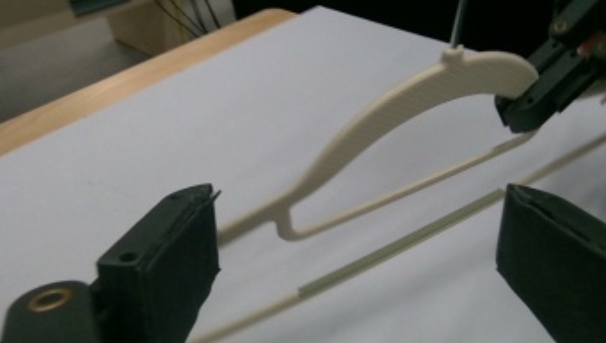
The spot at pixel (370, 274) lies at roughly 10 inches from the camera.
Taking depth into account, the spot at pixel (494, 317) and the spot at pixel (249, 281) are 6 inches apart.
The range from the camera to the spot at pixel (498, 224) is 11 inches.
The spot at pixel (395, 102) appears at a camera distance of 6 inches.
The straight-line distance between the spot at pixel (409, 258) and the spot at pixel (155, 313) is 9 inches.
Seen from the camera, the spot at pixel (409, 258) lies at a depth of 10 inches.
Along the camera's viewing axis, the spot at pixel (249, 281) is 10 inches out.
